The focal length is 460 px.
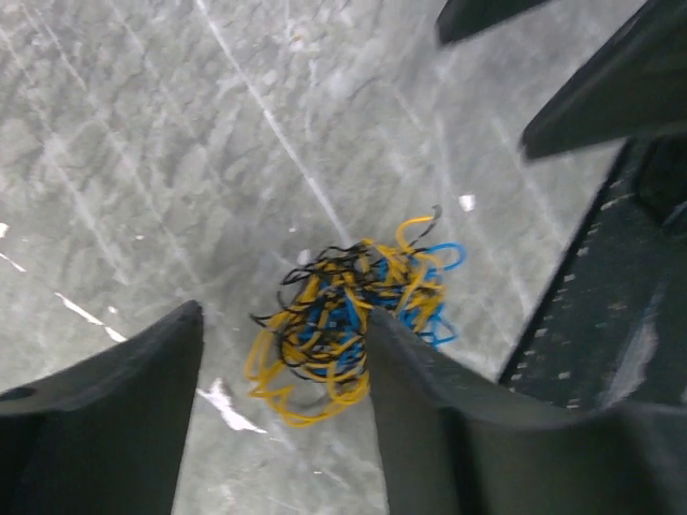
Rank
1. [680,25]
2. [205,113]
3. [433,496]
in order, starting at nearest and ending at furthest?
[433,496] → [680,25] → [205,113]

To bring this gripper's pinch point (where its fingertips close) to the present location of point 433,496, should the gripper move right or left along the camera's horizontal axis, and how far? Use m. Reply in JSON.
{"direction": "right", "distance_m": 0.034}

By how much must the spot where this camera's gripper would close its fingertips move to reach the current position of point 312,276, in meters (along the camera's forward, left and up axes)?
(0.079, -0.004, 0.009)

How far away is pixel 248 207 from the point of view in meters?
0.24

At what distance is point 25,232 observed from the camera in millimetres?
198

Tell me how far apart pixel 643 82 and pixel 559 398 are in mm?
210

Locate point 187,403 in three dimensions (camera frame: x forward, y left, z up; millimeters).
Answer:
(132, 46, -43)

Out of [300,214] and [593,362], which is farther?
[593,362]

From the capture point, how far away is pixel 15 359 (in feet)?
0.63

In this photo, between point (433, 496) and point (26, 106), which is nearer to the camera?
point (433, 496)

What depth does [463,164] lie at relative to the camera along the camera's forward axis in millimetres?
284

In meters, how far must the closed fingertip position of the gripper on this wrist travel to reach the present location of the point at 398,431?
0.06

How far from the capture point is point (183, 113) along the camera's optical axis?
0.23 metres

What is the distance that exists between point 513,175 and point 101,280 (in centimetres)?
24.3

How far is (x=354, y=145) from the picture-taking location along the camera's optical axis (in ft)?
0.85

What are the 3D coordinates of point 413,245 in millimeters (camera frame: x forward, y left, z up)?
(263, -39, 7)

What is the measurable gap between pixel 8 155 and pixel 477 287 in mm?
253

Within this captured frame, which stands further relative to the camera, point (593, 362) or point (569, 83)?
point (593, 362)

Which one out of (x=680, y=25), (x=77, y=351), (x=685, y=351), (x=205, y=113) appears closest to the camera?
(x=680, y=25)

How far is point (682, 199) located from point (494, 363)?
18.1 cm

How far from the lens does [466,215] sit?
28.1 centimetres

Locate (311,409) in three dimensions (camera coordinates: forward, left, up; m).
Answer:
(0.236, 0.017, -0.078)

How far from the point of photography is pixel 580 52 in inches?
12.88

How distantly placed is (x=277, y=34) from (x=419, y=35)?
3.46 inches

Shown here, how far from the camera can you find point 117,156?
21.6 cm

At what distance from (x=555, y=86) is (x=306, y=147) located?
0.18 meters

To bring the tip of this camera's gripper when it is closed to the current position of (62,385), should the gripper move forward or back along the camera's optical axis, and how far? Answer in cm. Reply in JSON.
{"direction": "back", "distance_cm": 7.1}
